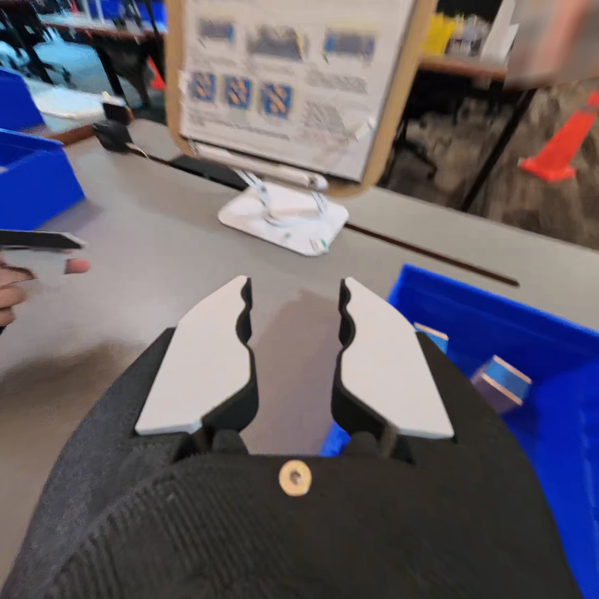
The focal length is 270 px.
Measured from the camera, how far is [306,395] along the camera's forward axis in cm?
31.2

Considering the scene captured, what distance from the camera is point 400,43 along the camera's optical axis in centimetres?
26.7

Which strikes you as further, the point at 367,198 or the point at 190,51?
the point at 367,198

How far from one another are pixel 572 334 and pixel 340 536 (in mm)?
345

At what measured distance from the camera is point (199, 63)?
0.347 m

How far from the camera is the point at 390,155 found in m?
2.306

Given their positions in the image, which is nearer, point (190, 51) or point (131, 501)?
point (131, 501)

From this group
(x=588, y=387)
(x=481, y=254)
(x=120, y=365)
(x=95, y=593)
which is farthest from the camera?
(x=481, y=254)

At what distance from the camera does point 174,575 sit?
0.040 meters

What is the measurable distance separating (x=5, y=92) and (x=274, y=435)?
3.229ft

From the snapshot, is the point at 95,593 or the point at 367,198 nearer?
the point at 95,593

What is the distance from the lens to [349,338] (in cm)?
10.0

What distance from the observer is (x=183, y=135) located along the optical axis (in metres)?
0.399

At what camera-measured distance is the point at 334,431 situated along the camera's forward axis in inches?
7.78

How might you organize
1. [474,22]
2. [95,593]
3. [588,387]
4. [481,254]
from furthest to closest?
[474,22]
[481,254]
[588,387]
[95,593]

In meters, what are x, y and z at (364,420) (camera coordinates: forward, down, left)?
(0.070, 0.031, -0.017)

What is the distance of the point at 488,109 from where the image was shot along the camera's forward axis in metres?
3.149

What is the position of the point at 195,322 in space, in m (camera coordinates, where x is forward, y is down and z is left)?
(0.096, 0.008, 0.038)

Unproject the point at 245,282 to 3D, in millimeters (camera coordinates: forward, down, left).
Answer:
(120, -8, 25)

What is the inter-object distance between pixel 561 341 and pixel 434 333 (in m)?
0.116

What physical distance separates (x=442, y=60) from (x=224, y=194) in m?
1.316

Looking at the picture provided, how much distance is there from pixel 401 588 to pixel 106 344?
40.2 centimetres

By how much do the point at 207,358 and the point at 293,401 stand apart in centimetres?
24.8
